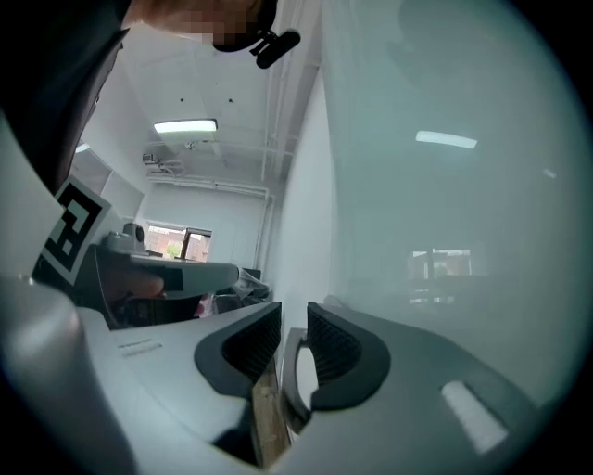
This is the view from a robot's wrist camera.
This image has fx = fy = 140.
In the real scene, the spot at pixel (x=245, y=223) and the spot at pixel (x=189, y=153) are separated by 2.68 m, point to point.
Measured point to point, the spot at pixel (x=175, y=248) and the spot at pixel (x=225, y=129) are 3.16 m apart.
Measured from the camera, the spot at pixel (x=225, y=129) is 2.43 m away.
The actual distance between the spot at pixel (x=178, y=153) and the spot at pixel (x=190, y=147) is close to 2.03 m.
